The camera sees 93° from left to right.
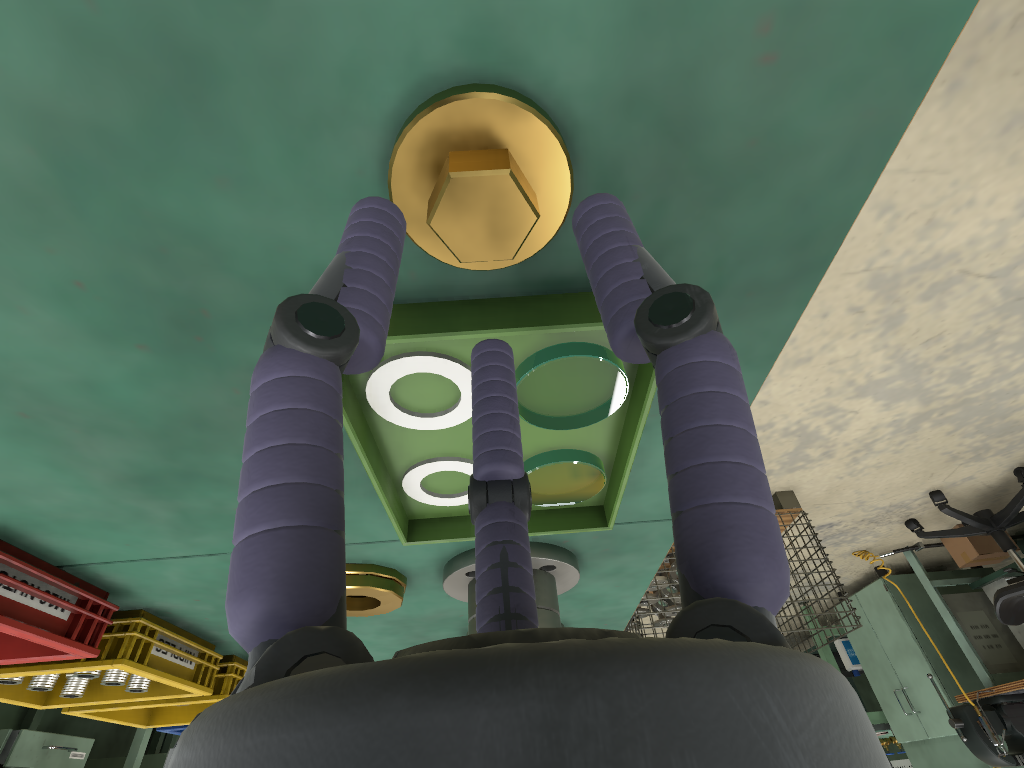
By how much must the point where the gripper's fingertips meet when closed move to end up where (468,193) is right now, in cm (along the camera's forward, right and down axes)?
(1.6, -0.8, -3.3)

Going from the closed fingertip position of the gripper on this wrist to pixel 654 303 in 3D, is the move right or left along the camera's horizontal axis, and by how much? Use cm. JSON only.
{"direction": "right", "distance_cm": 3.1}

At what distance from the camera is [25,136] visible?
147 millimetres

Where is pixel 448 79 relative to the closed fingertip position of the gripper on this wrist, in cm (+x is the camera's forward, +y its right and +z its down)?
(1.5, -1.4, -6.7)

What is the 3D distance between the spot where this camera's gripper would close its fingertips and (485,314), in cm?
7.0

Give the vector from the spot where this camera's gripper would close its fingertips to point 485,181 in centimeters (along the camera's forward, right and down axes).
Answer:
(1.4, -0.3, -3.6)

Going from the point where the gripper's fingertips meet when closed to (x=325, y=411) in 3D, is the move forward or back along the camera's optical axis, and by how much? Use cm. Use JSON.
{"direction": "back", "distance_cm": 5.4}

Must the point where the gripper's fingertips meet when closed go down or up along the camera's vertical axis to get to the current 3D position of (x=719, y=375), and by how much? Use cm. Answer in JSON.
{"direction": "down", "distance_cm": 2.2}

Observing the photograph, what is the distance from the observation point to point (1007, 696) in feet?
7.512

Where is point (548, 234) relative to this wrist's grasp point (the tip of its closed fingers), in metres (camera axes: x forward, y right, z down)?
(0.046, 0.018, -0.031)

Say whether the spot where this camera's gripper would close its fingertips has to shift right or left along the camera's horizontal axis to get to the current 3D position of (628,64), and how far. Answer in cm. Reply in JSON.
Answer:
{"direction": "right", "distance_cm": 4.0}

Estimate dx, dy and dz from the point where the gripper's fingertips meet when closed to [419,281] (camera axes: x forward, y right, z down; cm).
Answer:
(7.0, -3.3, -1.9)

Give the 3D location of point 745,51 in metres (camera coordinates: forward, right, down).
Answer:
(0.143, 0.069, -0.099)

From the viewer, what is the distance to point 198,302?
198 mm

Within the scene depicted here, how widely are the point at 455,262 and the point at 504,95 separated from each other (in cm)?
5.9

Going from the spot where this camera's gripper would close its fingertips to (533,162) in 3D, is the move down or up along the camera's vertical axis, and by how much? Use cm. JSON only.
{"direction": "up", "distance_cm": 4.7}

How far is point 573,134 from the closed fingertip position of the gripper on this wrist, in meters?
0.070

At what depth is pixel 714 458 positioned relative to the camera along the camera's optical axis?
0.222 ft

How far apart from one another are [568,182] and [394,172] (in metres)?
0.057

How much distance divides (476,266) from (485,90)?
59 mm
